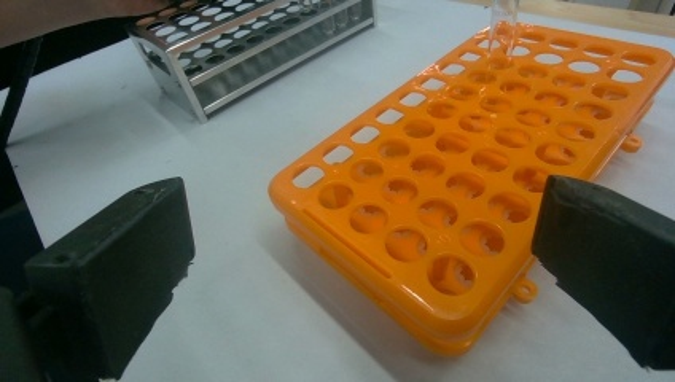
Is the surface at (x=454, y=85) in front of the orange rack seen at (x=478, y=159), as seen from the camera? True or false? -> false
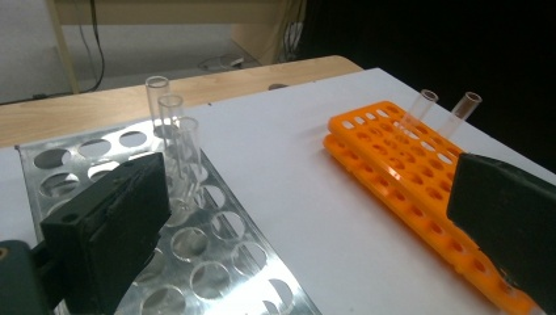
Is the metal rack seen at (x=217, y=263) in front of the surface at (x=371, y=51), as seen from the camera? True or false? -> true
